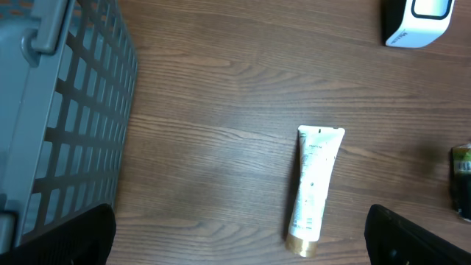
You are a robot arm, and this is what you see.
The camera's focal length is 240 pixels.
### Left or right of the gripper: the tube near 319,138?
Right.

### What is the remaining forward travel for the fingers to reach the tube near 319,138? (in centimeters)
About 28.5 centimeters.

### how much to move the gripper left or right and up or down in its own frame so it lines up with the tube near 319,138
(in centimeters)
Right by 13.9 centimeters and down by 11.2 centimeters.

